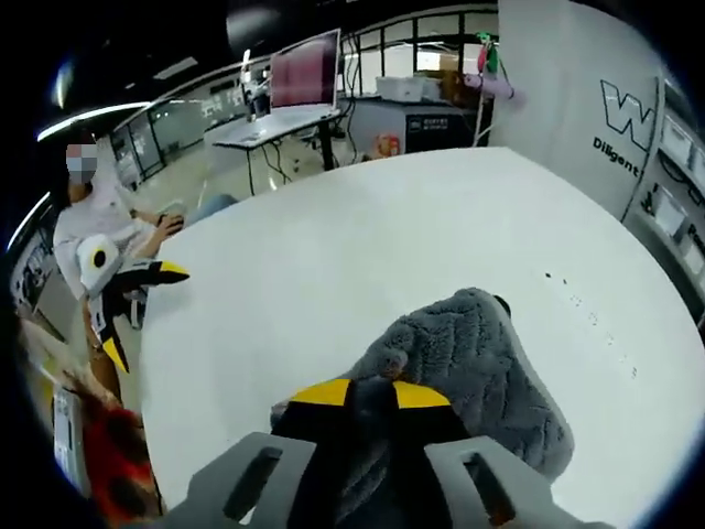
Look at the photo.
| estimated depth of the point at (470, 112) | 176.0 cm. |
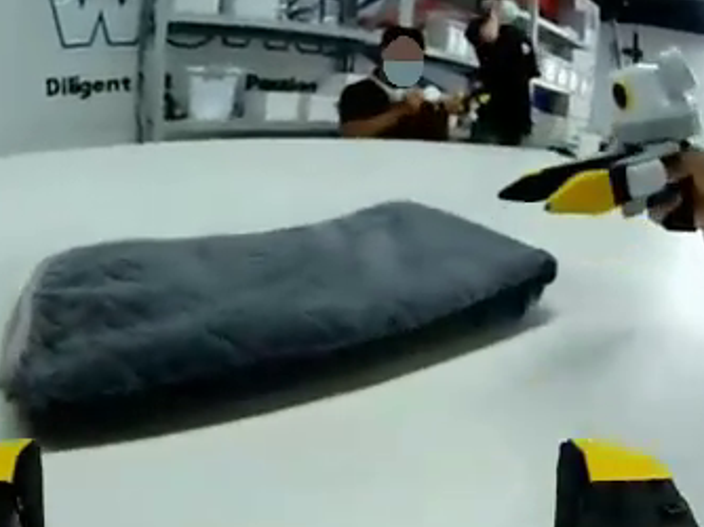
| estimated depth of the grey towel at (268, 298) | 23.5 cm. |
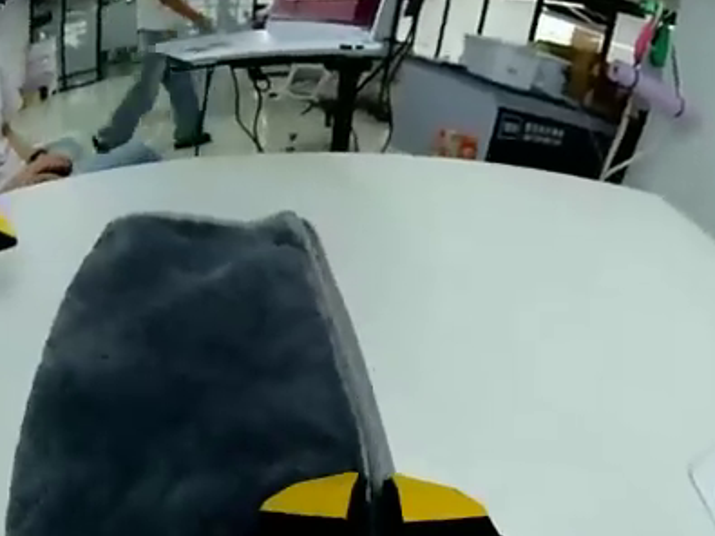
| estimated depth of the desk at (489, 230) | 33.8 cm. |
